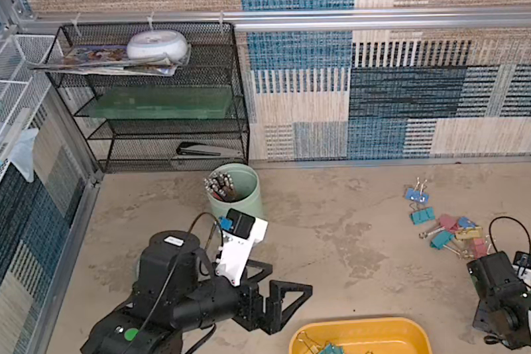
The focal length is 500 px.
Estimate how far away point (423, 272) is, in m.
1.03
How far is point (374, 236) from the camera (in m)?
1.10
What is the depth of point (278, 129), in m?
1.19
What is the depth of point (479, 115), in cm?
117.8
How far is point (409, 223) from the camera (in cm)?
111.1
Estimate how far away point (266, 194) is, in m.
1.19
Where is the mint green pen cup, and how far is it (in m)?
(246, 199), 0.963 m
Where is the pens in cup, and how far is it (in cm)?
(220, 185), 95.4 cm
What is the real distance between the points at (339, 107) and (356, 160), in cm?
17.1
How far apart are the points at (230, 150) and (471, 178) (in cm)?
57.2
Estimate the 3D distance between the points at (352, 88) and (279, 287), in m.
0.62
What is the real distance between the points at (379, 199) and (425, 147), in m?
0.21
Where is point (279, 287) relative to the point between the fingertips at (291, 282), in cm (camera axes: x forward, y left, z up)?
-10.1, 1.0, 0.8
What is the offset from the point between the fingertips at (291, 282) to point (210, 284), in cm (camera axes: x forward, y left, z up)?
-8.9, 9.8, 1.1
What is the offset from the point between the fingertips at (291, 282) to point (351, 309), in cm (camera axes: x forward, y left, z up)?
26.4, -10.5, -8.9
